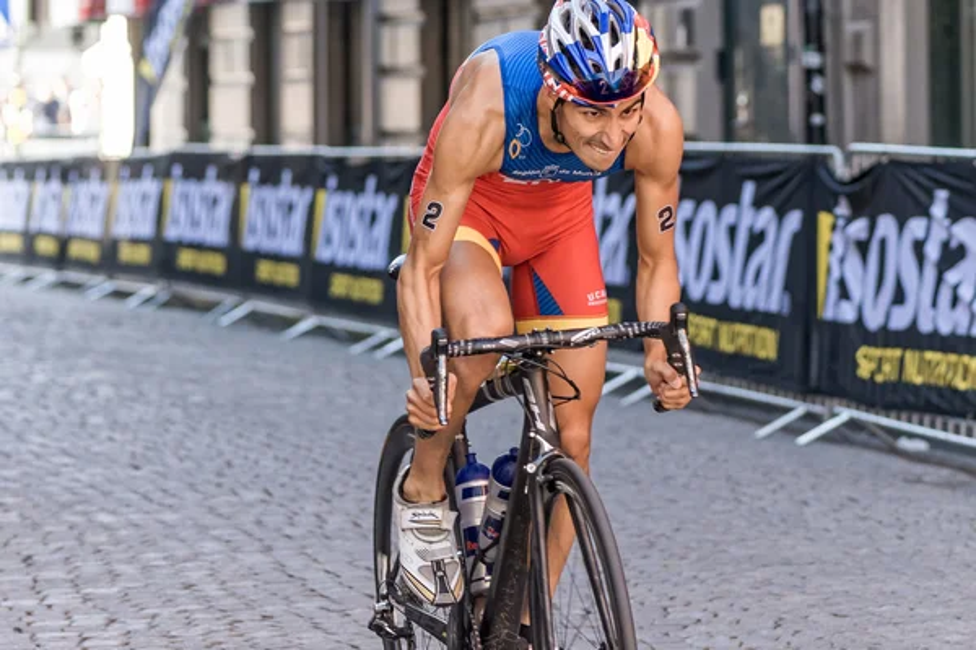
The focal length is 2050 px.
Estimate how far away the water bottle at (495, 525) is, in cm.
501.6
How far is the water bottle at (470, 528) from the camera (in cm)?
524.2
